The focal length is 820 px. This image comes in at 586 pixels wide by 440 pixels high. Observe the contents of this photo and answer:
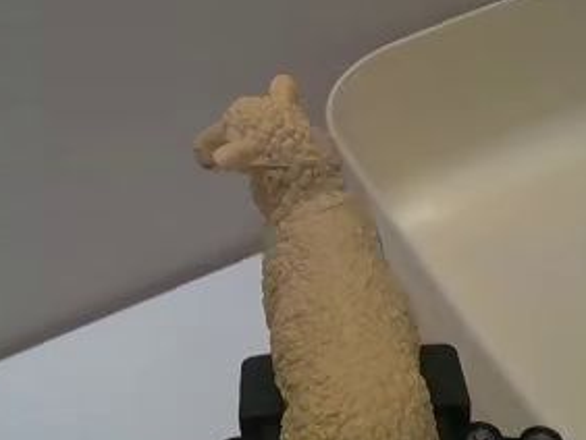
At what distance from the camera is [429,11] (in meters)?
0.35

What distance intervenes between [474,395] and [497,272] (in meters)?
0.10

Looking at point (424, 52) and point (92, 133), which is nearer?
point (92, 133)

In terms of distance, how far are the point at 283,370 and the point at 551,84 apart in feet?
0.89

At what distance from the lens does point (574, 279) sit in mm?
336

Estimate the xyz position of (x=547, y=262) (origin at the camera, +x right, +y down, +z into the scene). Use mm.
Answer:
(108, 18, 345)

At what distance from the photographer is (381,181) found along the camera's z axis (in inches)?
14.30

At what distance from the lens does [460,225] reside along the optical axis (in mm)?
369

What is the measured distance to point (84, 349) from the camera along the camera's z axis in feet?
1.17

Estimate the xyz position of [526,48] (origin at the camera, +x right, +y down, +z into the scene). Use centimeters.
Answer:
(10.6, -7.8, 36.8)

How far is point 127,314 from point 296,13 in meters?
0.15

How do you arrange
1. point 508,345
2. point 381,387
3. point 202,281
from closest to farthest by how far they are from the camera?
point 381,387, point 508,345, point 202,281

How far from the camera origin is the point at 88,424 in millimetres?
324

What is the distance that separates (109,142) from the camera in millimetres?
322

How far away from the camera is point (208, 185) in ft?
1.16

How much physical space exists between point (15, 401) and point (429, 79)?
0.22m

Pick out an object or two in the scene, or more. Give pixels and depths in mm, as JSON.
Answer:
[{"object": "tan alpaca toy", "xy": [325, 312], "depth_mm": 159}]

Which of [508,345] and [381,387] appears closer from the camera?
[381,387]
